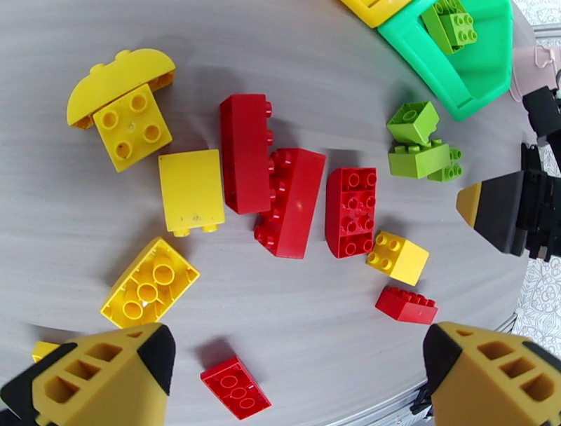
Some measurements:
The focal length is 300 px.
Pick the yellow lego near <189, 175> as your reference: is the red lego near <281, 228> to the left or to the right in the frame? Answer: right
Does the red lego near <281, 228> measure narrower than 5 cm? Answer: yes
